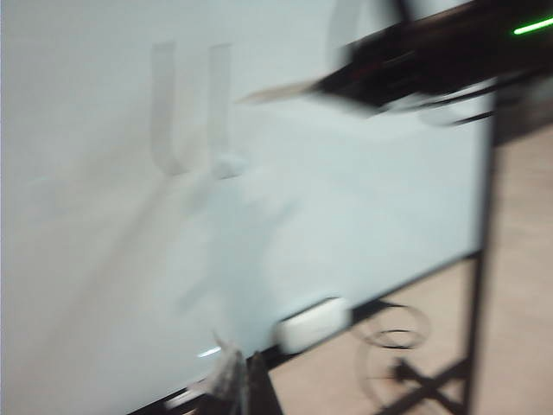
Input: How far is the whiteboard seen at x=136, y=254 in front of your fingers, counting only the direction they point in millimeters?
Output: 346 millimetres
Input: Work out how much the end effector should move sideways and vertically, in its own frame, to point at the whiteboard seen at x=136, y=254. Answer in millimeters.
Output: left 183 millimetres; down 217 millimetres
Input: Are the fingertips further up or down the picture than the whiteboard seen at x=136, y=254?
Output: down
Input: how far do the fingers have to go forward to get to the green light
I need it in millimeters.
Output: 204 millimetres
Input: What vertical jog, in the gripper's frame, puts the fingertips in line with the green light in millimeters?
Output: up 61 millimetres
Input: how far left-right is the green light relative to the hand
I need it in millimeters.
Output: right 165 millimetres
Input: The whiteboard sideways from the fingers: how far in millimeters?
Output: left 183 millimetres
